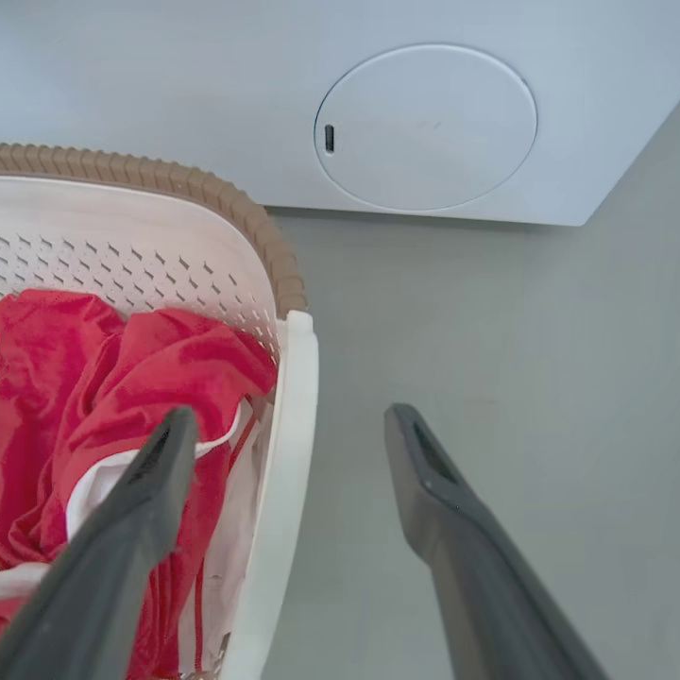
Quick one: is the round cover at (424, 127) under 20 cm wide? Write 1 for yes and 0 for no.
1

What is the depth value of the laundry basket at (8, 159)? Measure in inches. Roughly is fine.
7 in.

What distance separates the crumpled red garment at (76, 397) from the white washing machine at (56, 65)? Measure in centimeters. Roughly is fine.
17 cm.

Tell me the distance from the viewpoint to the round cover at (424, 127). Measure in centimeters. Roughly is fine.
23 cm.

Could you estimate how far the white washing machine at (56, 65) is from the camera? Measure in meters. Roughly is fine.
0.23 m.

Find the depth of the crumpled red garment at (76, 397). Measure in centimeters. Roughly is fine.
24 cm.

